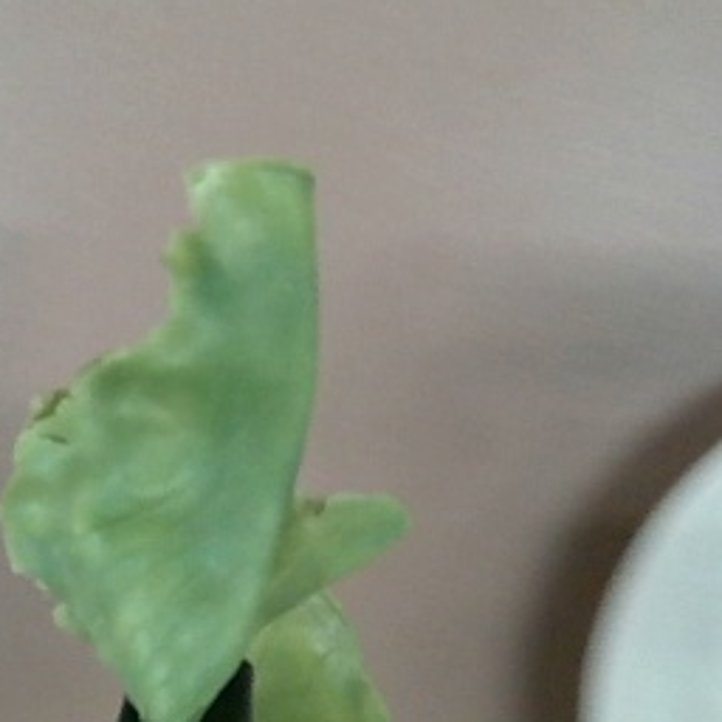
[request] What is the depth value of the crinkled leaf @ (179, 475)?
[reply] The crinkled leaf @ (179, 475) sits about 133 millimeters away.
[request] how wide would u say the crinkled leaf @ (179, 475) is
[reply] 31 millimeters
[request] what length is the crinkled leaf @ (179, 475)
[reply] Roughly 63 millimeters at its longest.
